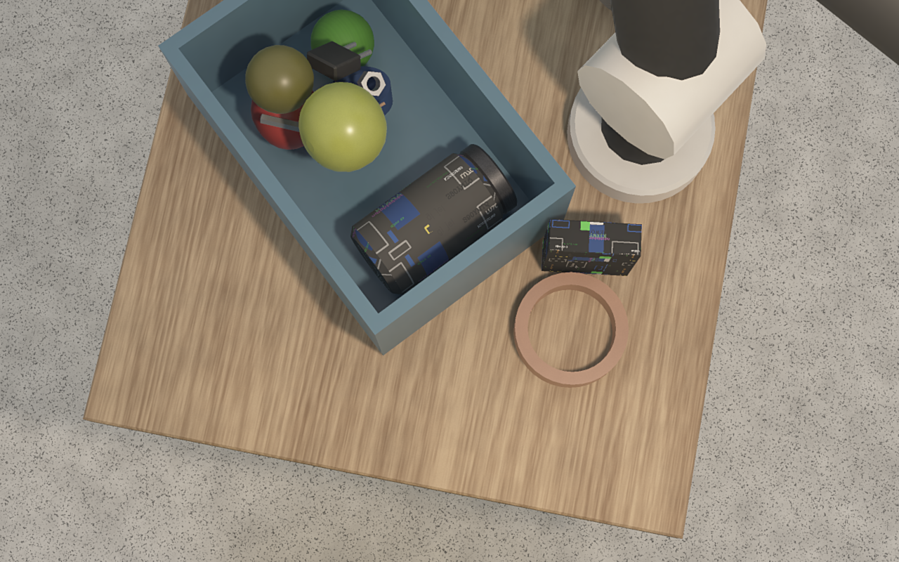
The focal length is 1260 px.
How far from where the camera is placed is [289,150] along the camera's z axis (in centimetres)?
114.0

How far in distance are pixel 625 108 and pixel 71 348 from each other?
4.092ft

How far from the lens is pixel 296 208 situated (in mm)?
1009

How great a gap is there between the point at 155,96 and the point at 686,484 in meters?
1.251

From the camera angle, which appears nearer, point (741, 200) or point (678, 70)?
point (678, 70)

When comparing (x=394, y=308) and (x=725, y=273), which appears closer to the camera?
(x=394, y=308)

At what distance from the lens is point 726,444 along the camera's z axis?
75.61 inches

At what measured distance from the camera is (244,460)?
191.7 centimetres

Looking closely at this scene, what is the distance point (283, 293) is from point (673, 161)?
361mm

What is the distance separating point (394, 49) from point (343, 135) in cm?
18.5

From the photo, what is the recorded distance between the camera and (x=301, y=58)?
3.423ft

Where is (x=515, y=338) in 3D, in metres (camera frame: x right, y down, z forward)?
(0.057, 0.050, 1.090)

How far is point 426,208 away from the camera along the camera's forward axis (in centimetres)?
105.5

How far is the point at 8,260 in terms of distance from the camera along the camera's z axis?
1.977 meters

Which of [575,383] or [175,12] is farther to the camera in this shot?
[175,12]

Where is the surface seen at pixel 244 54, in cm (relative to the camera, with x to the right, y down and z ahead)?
(-18.3, -20.2, 112.9)

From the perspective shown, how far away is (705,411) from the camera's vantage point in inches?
75.99

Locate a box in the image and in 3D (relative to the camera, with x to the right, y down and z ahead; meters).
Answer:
(591, 247), at (0.116, -0.027, 1.039)
